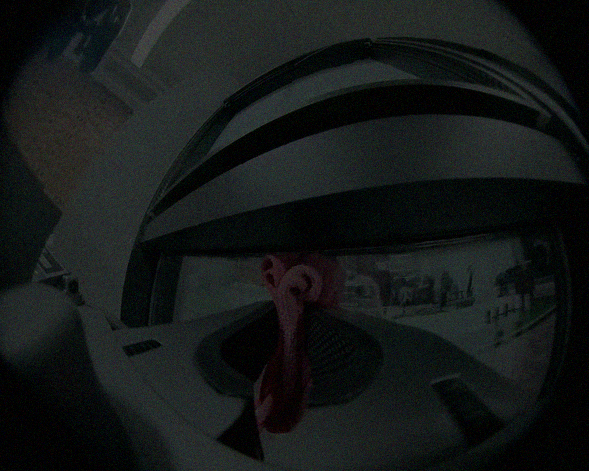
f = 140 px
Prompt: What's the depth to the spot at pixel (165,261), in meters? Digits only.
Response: 0.375

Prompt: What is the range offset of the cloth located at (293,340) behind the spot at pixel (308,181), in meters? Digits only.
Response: 0.022

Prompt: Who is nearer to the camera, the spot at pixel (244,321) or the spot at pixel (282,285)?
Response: spot at pixel (244,321)

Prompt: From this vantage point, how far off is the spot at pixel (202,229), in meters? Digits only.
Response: 0.119

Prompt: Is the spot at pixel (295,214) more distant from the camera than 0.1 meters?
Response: No.

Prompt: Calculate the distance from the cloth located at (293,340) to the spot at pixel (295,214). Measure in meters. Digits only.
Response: 0.091

